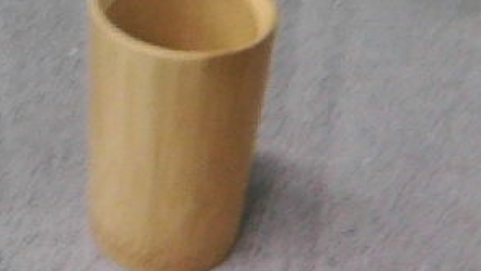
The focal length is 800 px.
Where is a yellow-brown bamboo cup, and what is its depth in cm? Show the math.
Pixel: (181, 28)
Endpoints: (90, 117), (258, 117)
Span in the image = 258 - 90 = 168 px
Actual span ≈ 7.5 cm
Depth = focal length · actual span / span in the image = 800 · 7.5 / 168 = 35.7 cm
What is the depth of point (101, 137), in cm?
36.3
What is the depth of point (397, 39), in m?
0.615
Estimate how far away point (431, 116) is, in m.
0.552
